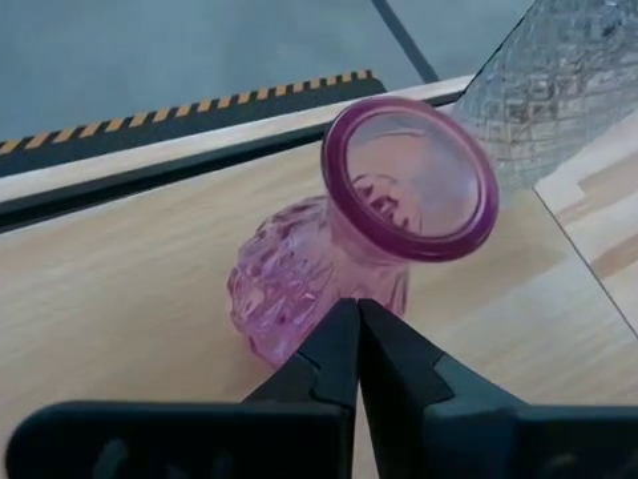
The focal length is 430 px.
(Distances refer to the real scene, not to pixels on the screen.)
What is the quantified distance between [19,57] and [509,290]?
4.847ft

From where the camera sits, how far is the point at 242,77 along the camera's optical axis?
1389 millimetres

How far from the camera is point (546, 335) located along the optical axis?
0.685 ft

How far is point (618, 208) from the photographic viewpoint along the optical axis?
32.7 centimetres

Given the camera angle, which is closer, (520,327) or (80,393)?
(80,393)

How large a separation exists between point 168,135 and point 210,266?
1156 mm

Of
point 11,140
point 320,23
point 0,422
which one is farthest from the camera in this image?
point 320,23

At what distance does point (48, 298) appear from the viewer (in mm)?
157

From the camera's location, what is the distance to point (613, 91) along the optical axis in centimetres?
14.6

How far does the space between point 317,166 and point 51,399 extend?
0.472ft

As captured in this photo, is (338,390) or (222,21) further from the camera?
(222,21)

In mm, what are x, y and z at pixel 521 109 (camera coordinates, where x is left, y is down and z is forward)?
(-79, -50, 166)

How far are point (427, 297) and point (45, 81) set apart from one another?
1378mm

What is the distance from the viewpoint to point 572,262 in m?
0.232

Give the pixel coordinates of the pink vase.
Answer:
(351, 253)

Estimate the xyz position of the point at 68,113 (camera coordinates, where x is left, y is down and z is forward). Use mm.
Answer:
(690, -346, 1185)

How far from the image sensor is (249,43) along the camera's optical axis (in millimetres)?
1454

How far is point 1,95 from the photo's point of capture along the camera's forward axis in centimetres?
115.7
